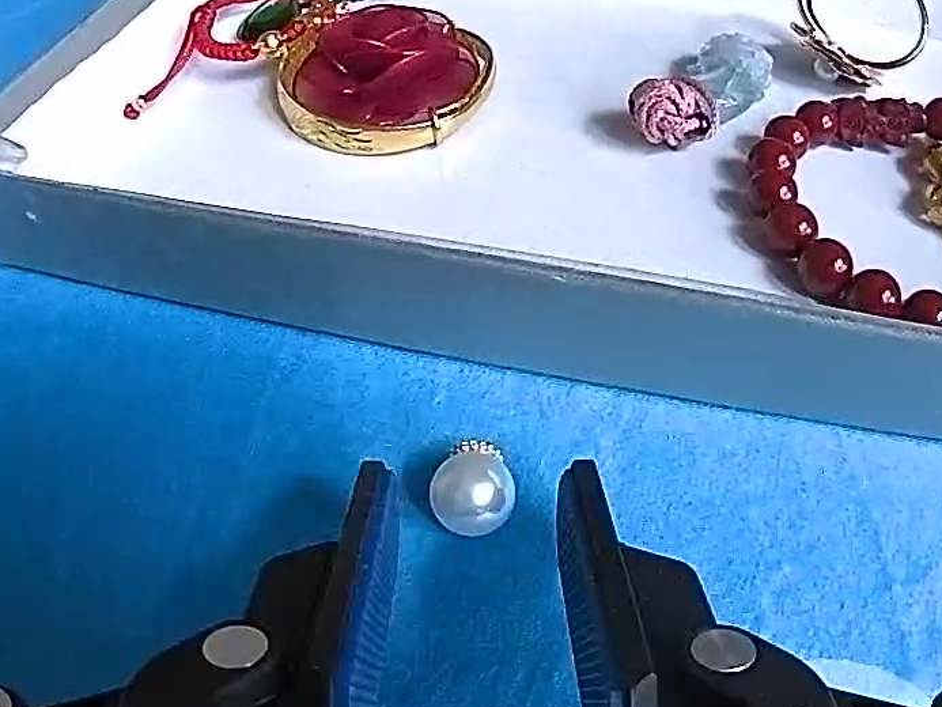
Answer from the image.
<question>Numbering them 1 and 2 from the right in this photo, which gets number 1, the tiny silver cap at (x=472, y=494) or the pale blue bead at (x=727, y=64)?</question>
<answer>The pale blue bead</answer>
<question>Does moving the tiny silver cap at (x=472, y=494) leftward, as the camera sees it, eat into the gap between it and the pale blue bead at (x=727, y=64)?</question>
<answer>No</answer>
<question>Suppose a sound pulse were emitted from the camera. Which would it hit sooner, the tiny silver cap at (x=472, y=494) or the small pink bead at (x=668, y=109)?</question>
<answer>The tiny silver cap</answer>
